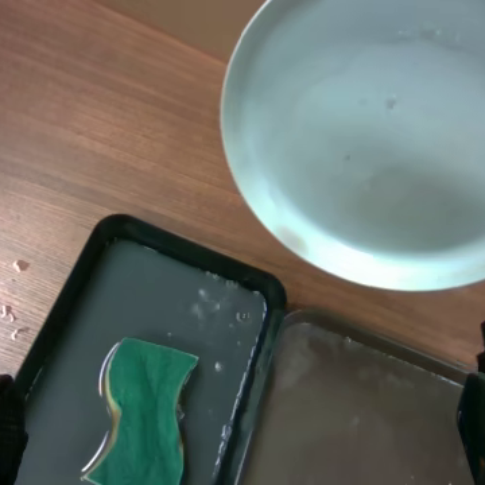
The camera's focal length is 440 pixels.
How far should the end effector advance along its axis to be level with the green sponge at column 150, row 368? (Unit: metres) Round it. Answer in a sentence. Along where the gripper points, the separation between its tips and the green sponge at column 150, row 368 is 0.21 m.
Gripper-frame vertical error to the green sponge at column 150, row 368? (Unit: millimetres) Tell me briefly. Move the gripper 183 mm down.
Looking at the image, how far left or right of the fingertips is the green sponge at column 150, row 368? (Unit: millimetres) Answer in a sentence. The left/right gap between the gripper fingers and the green sponge at column 150, row 368 measures 76 mm left.
